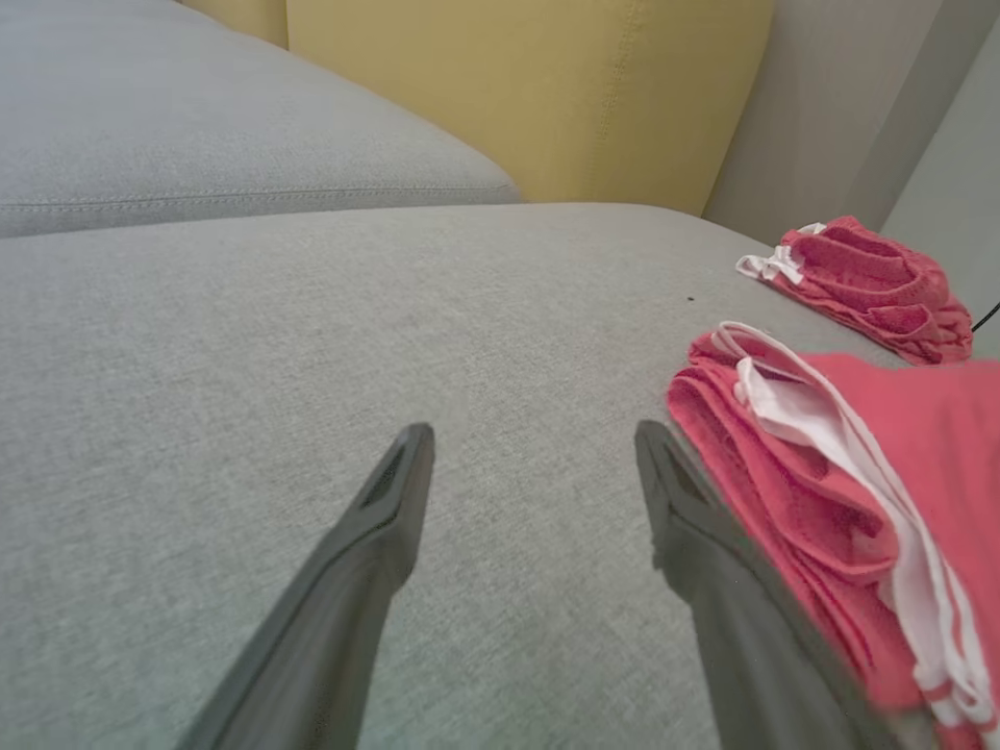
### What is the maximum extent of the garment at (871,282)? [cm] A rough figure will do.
Maybe 14 cm.

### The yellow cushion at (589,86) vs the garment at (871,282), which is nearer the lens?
The nearer one is the garment.

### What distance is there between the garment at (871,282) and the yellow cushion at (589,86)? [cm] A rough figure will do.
43 cm or so.

